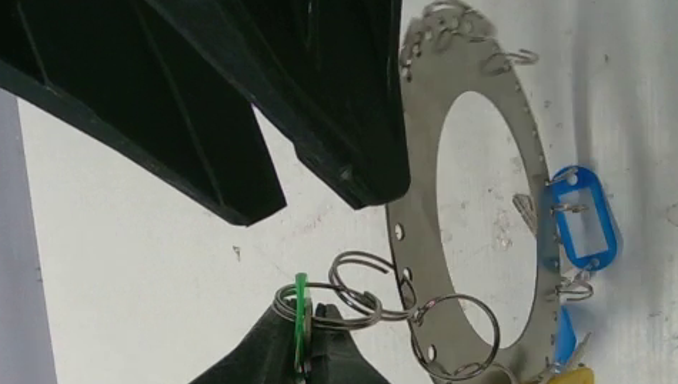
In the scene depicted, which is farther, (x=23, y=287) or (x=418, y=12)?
(x=23, y=287)

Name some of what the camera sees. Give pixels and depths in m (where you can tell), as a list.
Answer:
- blue tag (585,217): 0.285 m
- keyring (417,167)

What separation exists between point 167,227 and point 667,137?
0.344 m

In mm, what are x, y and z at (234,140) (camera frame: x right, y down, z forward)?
(-26, -13, 158)

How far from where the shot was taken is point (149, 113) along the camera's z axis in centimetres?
14.1

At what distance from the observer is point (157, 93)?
0.144m

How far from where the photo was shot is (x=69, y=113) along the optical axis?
13.3 cm

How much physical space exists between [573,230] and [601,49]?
0.267ft

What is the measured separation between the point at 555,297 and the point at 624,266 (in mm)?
33

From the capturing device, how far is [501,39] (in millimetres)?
303

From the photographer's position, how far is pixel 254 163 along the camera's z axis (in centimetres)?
16.2

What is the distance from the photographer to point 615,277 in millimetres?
279

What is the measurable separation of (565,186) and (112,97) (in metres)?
0.218

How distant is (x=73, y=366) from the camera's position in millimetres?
580

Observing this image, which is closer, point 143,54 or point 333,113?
point 333,113

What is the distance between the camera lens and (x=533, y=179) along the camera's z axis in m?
0.291

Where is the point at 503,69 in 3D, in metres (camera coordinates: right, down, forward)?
(0.078, -0.058, 0.300)

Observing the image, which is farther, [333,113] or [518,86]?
[518,86]
